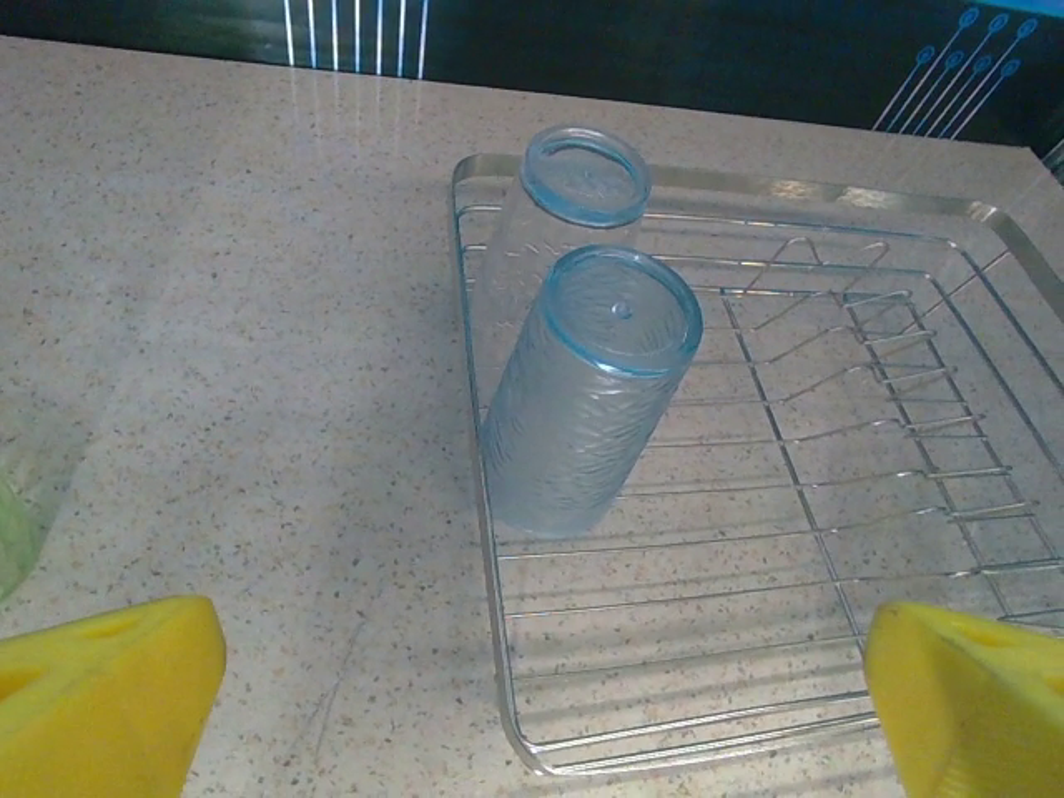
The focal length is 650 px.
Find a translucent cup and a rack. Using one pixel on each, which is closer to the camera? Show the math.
Translucent cup: pixel (610, 333), depth ≈ 24.3 cm
Rack: pixel (852, 456), depth ≈ 44.8 cm
Comparison: 24.3 < 44.8
Closer: translucent cup
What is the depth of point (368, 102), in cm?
55.1
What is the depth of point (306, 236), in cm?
45.3
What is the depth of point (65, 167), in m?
0.44
